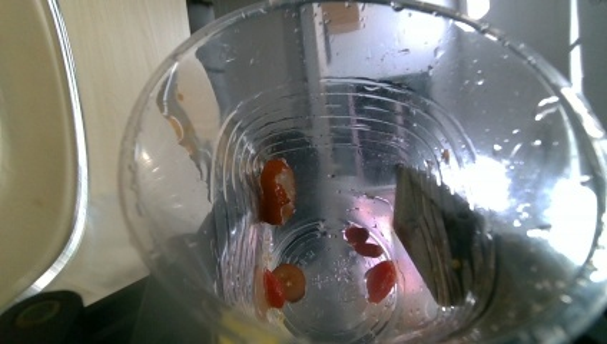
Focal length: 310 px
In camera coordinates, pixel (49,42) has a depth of twenty-five centimetres.
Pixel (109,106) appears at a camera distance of thirty centimetres.
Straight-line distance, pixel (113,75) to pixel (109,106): three centimetres.
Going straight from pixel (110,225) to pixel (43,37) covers seventeen centimetres.
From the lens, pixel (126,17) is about thirty-four centimetres away.
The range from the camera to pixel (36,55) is twenty-four centimetres.
